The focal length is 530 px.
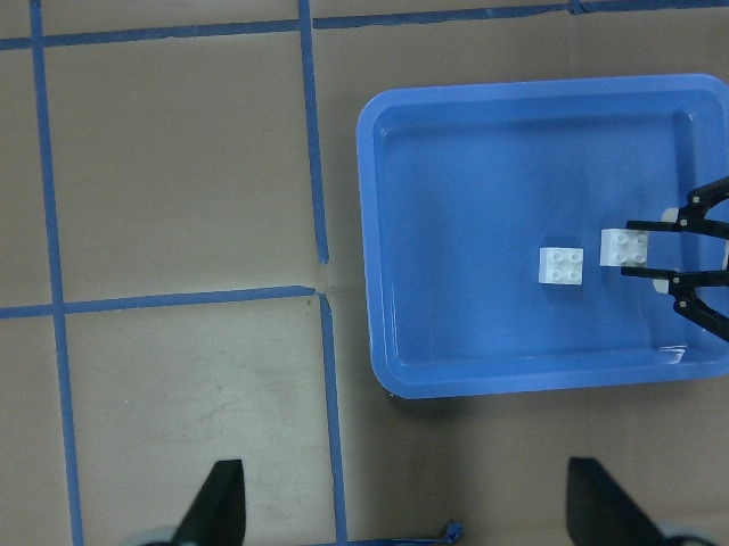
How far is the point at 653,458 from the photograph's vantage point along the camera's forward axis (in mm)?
493

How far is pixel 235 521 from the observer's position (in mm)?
135

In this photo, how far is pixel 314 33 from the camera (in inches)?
19.05

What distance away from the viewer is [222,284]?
485 mm

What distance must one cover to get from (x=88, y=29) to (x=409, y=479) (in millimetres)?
508

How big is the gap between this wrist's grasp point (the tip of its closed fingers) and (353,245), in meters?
0.338

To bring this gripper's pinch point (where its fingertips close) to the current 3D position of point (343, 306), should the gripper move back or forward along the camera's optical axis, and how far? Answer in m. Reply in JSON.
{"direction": "forward", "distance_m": 0.327}

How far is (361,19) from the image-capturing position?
1.590ft

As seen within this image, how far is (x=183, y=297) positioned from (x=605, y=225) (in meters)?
0.394

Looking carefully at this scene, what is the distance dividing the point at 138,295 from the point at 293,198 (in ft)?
0.548

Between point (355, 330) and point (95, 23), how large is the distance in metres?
0.368

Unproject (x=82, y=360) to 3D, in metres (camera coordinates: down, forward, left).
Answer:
(0.078, 0.483, 0.261)

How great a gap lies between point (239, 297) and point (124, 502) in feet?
0.712

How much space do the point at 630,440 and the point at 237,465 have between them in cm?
46.1

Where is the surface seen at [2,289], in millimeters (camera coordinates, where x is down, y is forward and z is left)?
(13, 481, 333)

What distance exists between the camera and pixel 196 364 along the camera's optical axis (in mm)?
485

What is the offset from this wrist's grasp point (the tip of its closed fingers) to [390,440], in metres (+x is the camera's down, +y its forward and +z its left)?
(0.096, 0.329, -0.008)

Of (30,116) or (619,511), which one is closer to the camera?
(619,511)

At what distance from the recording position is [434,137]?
0.484m

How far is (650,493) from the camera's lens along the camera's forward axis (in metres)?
0.494

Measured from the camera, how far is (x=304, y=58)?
0.484 metres

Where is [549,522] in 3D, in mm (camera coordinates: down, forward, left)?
(232, 493, -170)

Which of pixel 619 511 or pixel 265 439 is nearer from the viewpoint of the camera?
pixel 619 511

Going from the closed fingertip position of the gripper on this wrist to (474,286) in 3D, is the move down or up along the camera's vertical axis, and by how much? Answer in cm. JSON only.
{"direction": "up", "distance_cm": 4.7}
